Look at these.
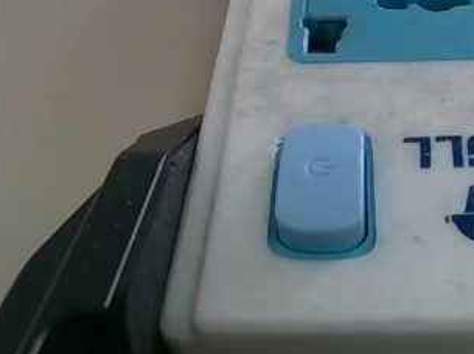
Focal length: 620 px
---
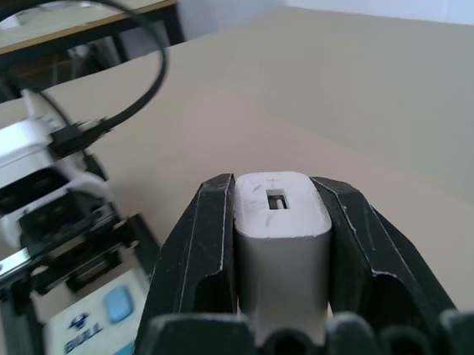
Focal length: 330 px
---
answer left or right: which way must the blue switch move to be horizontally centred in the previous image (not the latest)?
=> Left.
